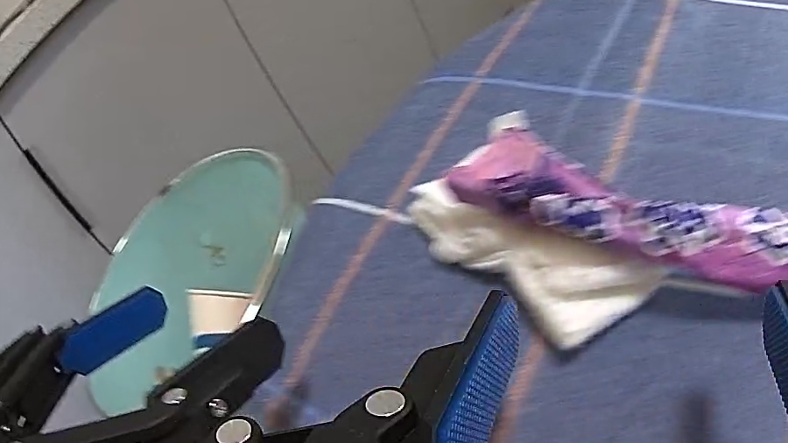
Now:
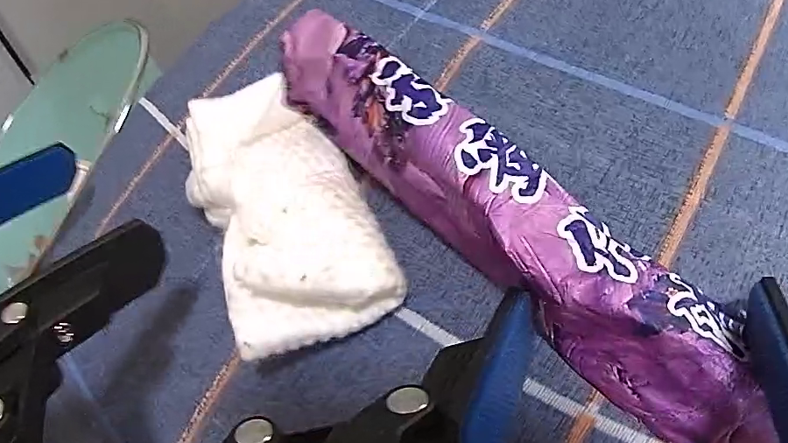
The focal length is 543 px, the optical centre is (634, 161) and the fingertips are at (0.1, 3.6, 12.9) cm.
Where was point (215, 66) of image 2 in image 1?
[404, 159]
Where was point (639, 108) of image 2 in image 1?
[771, 124]
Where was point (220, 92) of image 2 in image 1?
[427, 175]
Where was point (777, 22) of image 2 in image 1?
out of view
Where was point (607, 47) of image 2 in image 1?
[730, 91]
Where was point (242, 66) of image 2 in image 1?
[439, 154]
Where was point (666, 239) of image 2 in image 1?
out of view
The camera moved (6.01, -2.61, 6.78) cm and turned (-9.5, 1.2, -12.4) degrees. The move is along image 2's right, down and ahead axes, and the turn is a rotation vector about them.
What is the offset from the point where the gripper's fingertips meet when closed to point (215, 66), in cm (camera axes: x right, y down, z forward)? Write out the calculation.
Same point in image 1: (404, 159)
Lens distortion: too large to triangulate
Depth ≈ 16.5 cm
Right of the camera ≈ -16.6 cm
Down from the camera ≈ -3.8 cm
Offset = (right, down, depth) - fingertips = (-16.6, -3.8, 16.5) - (0.1, 3.6, 12.9) = (-16.7, -7.4, 3.6) cm
Between the fingers? no
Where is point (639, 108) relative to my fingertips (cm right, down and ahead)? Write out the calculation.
Same point in image 1: (771, 124)
Lens distortion: small
Corrected for the turn = (771, 124) rotated by (9.5, -1.2, 12.4) degrees = (776, 63)
Parallax in x = 776 - 639 = 137 px
Pixels from centre = 776 - 634 = 142 px
Depth = (focal length · move right - pixels from centre · move ahead) / parallax = (543 · 6.01 - 142 · 6.78) / 137 = (3263.43 - 962.76) / 137 = 2300.67 / 137 = 16.8 cm
Right of the camera = (x - centre x) · depth / focal length = (639 - 634) · 16.8 / 543 = 0.2 cm
Down from the camera = (y - centre y) · depth / focal length = (108 - 161) · 16.8 / 543 = -1.6 cm
Offset = (right, down, depth) - fingertips = (0.2, -1.6, 16.8) - (0.1, 3.6, 12.9) = (0.1, -5.2, 3.9) cm
Between the fingers? no
